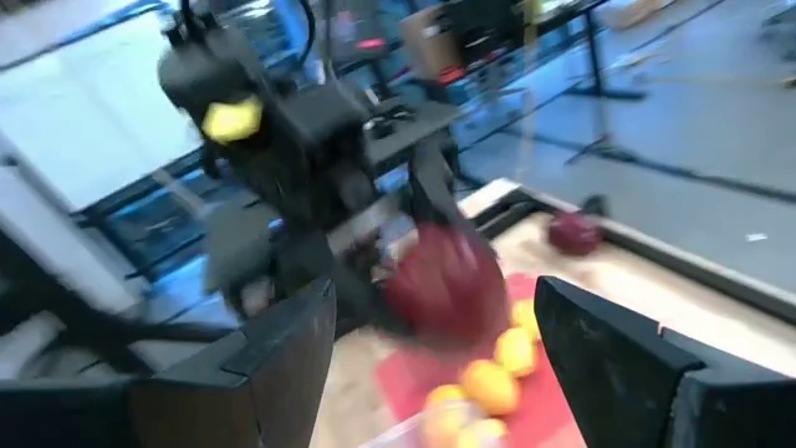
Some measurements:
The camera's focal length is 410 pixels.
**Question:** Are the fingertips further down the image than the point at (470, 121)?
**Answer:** Yes.

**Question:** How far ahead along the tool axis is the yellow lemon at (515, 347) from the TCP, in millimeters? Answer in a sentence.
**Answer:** Along where the gripper points, the separation between its tips and the yellow lemon at (515, 347) is 326 mm.

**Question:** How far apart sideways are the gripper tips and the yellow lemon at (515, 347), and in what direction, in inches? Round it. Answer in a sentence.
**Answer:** To be in line with the yellow lemon at (515, 347), the fingertips should slide 5 in to the right.

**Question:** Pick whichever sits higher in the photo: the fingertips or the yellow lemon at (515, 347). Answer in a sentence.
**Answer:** In the photo, the fingertips appear higher than the yellow lemon at (515, 347).

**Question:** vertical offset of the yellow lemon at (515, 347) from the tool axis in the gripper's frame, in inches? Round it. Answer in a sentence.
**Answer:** For the arm to point straight at the yellow lemon at (515, 347), its up/down shift in the tool frame is 10 in down.

